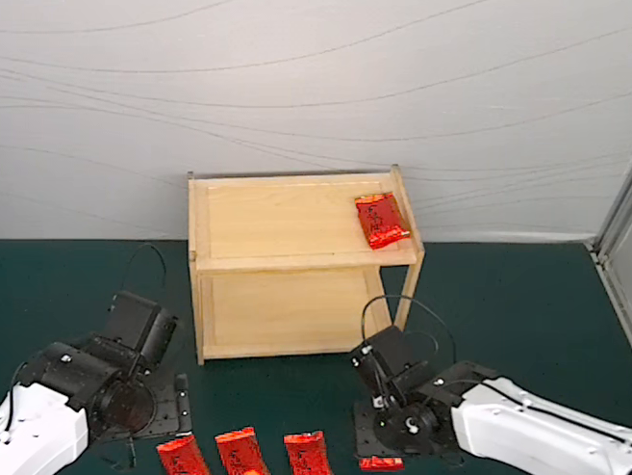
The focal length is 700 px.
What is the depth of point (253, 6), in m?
0.938
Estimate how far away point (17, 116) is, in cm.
106.6
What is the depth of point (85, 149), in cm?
110.0
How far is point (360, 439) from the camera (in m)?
0.830
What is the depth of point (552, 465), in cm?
56.3
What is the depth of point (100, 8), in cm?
94.3
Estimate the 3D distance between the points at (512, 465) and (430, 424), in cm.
8.3
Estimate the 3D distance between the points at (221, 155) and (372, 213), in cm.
29.3
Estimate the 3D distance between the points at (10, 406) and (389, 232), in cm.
56.9
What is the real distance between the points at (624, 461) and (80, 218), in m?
0.930
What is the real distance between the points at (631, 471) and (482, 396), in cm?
15.5
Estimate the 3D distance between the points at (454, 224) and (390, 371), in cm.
57.2
